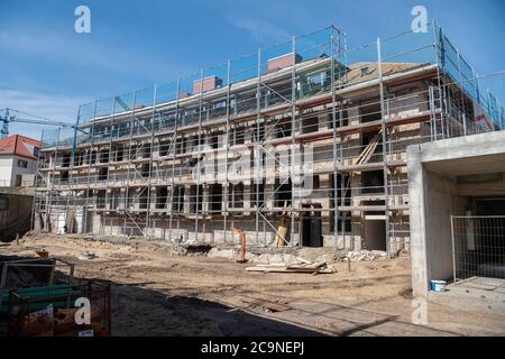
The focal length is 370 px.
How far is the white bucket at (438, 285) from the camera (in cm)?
859.4
